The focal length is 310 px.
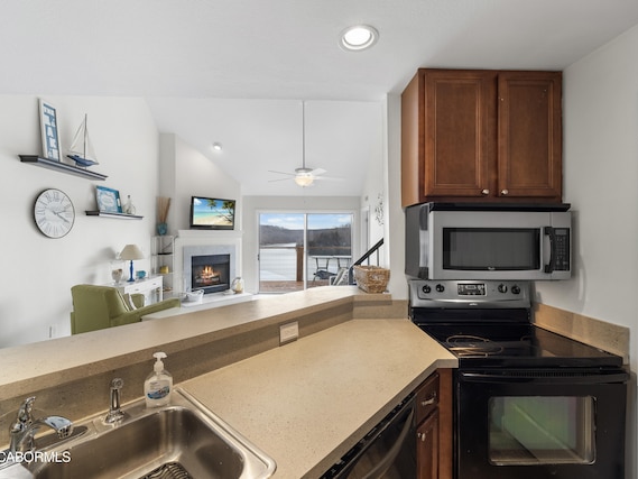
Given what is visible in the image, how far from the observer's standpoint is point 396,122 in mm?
1910

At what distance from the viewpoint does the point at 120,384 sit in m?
0.83

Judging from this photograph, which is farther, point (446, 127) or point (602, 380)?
point (446, 127)

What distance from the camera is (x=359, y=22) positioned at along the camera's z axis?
48.2 inches

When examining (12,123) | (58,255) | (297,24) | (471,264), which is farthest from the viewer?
(58,255)

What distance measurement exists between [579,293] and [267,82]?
1.96 metres

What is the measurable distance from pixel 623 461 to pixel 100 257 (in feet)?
15.8

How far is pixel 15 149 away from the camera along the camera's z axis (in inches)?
106

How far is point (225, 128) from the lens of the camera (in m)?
5.05

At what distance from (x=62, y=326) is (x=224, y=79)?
3.31m

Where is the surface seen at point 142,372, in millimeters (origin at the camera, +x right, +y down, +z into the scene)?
(-570, 430, 960)

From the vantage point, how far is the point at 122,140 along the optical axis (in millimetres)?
4264

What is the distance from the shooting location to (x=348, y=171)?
614cm

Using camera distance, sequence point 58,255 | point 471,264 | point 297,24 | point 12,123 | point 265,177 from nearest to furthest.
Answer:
point 297,24 → point 471,264 → point 12,123 → point 58,255 → point 265,177

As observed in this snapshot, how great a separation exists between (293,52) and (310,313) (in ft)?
4.11

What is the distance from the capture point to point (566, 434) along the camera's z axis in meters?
1.38

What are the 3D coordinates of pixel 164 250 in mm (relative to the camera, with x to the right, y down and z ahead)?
(-2774, 197, 5335)

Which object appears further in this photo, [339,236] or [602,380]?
[339,236]

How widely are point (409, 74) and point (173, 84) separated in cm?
130

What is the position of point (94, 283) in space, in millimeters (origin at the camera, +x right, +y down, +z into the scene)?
(-2790, 541, 3664)

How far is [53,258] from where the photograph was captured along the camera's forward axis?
3068 millimetres

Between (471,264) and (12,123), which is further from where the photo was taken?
(12,123)

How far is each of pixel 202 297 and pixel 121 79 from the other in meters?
4.48
